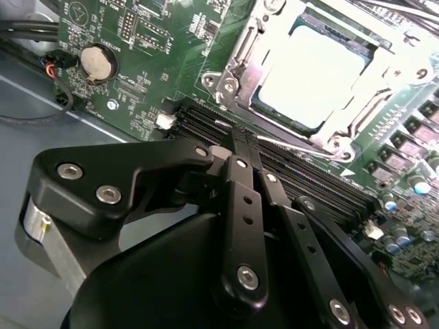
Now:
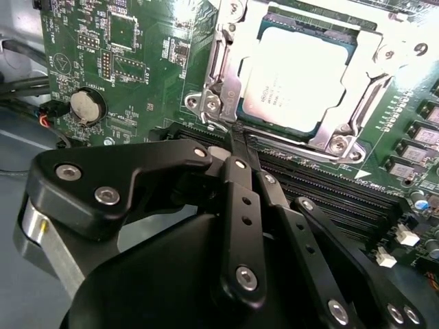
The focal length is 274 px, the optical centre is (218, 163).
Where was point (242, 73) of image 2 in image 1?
[266, 63]
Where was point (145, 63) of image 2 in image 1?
[169, 32]
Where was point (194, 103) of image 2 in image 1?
[210, 82]
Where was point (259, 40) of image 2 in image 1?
[290, 35]
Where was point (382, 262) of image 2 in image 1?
hidden
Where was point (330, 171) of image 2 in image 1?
[320, 166]
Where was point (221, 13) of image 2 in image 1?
[259, 2]
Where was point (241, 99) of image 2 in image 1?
[259, 86]
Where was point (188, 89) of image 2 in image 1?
[207, 67]
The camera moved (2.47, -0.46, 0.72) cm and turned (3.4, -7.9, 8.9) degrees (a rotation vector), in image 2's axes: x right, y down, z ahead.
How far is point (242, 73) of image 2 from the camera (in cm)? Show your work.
Same point in image 1: (266, 63)
Lens distortion: small
With the camera's turn undone = (266, 63) rotated by (-3.4, 7.9, -8.9) degrees = (289, 69)
Shift in x = 289 - 242 = 47 px
Pixels from centre = 289 - 218 = 71 px
Depth = (focal length * move right - pixels from centre * move ahead) / shift = (274 * 2.47 - 71 * 0.72) / 47 = (676.78 - 51.12) / 47 = 625.66 / 47 = 13.3 cm
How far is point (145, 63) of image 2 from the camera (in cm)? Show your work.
Same point in image 1: (169, 32)
Lens distortion: small
With the camera's turn undone = (169, 32) rotated by (-3.4, 7.9, -8.9) degrees = (190, 59)
Shift in x = 190 - 145 = 45 px
Pixels from centre = 190 - 218 = -28 px
Depth = (focal length * move right - pixels from centre * move ahead) / shift = (274 * 2.47 - (-28) * 0.72) / 45 = (676.78 - (-20.16)) / 45 = 696.94 / 45 = 15.5 cm
